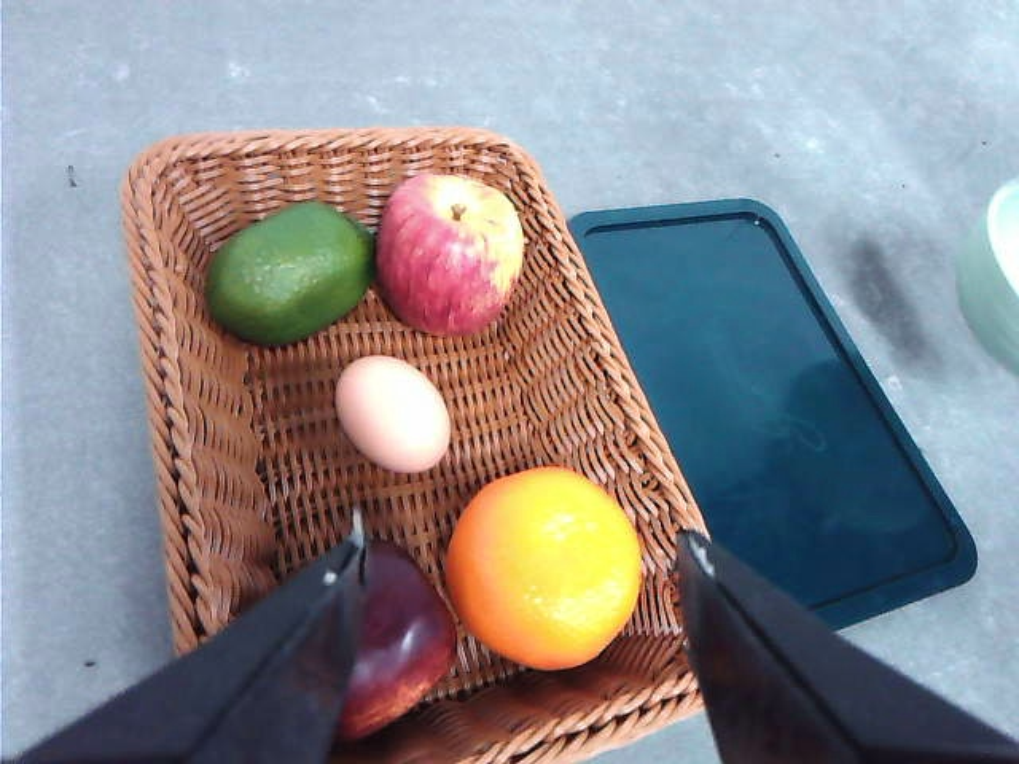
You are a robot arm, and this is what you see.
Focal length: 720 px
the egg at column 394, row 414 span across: 5.8 cm
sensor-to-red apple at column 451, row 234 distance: 32.5 cm
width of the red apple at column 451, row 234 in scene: 6.8 cm
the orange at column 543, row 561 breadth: 7.5 cm
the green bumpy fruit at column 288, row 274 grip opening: 5.3 cm
